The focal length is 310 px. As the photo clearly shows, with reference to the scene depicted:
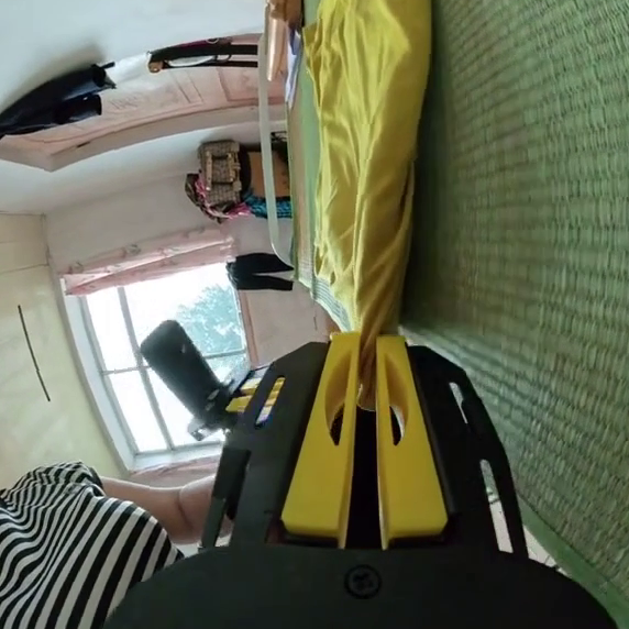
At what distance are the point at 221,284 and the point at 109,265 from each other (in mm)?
1275

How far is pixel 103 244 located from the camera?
9.795 feet

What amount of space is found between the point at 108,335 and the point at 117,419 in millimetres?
1220

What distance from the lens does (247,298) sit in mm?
3432

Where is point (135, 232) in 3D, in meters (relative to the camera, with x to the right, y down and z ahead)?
(-1.887, -0.872, 2.991)

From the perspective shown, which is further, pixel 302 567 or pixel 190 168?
pixel 190 168

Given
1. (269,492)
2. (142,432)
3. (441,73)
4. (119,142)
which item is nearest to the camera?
(269,492)

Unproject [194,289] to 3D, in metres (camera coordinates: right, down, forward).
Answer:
(-1.358, -0.290, 3.414)

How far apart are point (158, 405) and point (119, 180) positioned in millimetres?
2755

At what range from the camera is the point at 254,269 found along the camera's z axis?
327.1 centimetres

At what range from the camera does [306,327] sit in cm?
362.0

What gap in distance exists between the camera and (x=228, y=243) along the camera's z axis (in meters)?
3.147

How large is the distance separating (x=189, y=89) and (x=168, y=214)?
1.656 meters

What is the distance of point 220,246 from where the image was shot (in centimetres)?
314.3

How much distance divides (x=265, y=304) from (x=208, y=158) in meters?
1.671

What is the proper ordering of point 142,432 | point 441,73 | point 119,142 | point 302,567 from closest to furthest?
point 302,567, point 441,73, point 119,142, point 142,432

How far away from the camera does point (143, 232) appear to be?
118.26 inches

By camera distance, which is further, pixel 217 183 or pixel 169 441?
pixel 169 441

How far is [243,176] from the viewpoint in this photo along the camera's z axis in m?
2.423

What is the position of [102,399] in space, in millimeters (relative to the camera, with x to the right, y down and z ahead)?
(-2865, 1036, 3595)

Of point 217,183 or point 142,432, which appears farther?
point 142,432

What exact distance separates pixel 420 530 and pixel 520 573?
0.023 meters

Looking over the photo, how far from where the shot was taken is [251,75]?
4.911 feet
